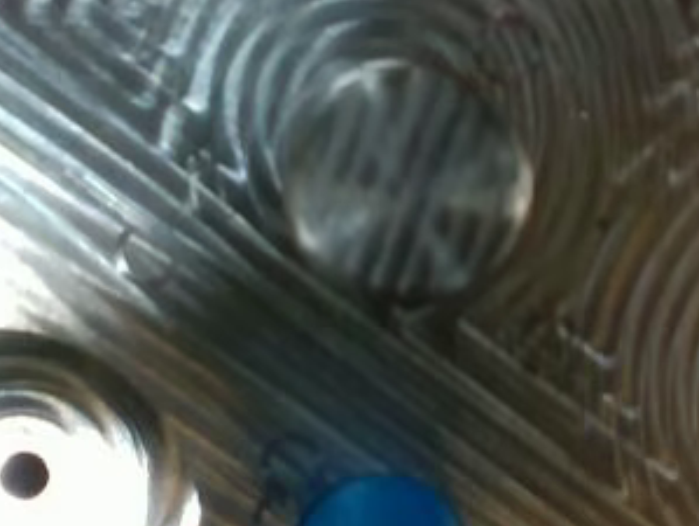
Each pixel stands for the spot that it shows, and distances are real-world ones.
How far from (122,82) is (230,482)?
42 millimetres

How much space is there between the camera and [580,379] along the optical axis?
14.7cm

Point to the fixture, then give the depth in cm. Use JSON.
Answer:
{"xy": [658, 80], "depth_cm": 14.2}

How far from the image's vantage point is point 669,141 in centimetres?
14.3

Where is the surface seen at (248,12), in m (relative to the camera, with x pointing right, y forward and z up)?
(-0.010, 0.138, 0.024)

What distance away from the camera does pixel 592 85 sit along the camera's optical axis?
0.14 meters

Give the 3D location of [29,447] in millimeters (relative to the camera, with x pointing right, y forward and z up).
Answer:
(-33, 147, -19)

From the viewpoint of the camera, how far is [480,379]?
146mm

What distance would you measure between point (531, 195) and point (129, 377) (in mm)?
45

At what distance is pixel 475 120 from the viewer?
0.14m

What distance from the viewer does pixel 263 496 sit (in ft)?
0.48

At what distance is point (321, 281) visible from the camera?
0.14 meters

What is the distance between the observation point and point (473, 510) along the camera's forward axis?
0.489 feet
